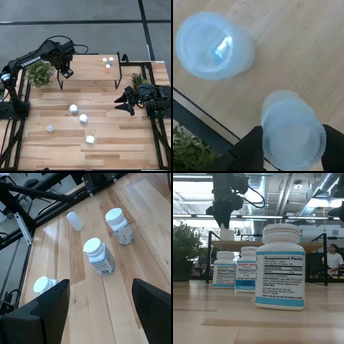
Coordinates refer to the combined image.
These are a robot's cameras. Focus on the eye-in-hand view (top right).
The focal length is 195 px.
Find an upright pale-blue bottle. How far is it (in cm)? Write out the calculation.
Pixel: (292, 132)
Edges: (262, 133), (323, 128)
Apparent span = √((323 - 262)² + (133 - 128)²) = 61 px
True span ≈ 2.8 cm
Distance = focal length × true span / apparent span = 195 × 2.8 / 61 = 9.0 cm
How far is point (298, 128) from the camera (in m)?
0.09
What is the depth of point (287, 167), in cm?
9.1
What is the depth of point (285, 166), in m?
0.09
